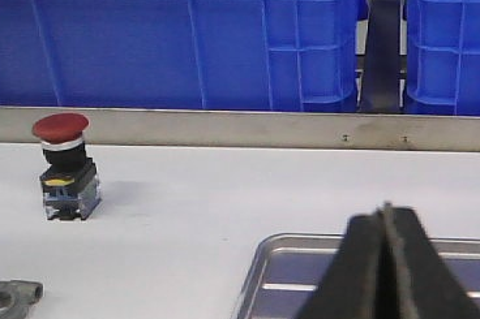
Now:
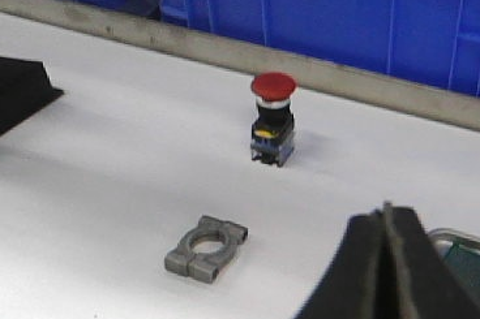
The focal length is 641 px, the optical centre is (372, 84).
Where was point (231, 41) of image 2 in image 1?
[19, 109]
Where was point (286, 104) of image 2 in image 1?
[79, 144]
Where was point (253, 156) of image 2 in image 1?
[49, 215]
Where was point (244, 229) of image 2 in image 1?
[37, 285]
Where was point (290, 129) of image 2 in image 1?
[90, 175]
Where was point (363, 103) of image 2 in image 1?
[183, 147]
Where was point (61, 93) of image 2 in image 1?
out of view
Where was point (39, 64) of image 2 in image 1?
out of view
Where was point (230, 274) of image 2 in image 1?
out of view
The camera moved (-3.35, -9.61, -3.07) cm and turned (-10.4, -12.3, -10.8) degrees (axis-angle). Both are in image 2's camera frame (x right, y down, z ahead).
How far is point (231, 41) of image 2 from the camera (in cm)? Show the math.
Match in image 1: (19, 109)
Lens distortion: small
Without the rotation = (19, 109) rotated by (10.4, 12.3, 10.8) degrees = (189, -55)
Disparity in y = -55 - 41 = -96 px
Pixels from centre = -55 - 84 = -139 px
Depth = (focal length * move down - pixels from centre * move ahead) / disparity = (641 * (-9.61) - (-139) * (-3.07)) / (-96) = (-6160.01 - 426.73) / (-96) = -6586.74 / (-96) = 68.6 cm
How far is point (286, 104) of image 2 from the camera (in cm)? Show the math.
Match in image 1: (79, 144)
Lens distortion: small
Without the rotation = (79, 144) rotated by (10.4, 12.3, 10.8) degrees = (236, -13)
Disparity in y = -13 - 104 = -117 px
Pixels from centre = -13 - 84 = -97 px
Depth = (focal length * move down - pixels from centre * move ahead) / disparity = (641 * (-9.61) - (-97) * (-3.07)) / (-117) = (-6160.01 - 297.79) / (-117) = -6457.8 / (-117) = 55.2 cm
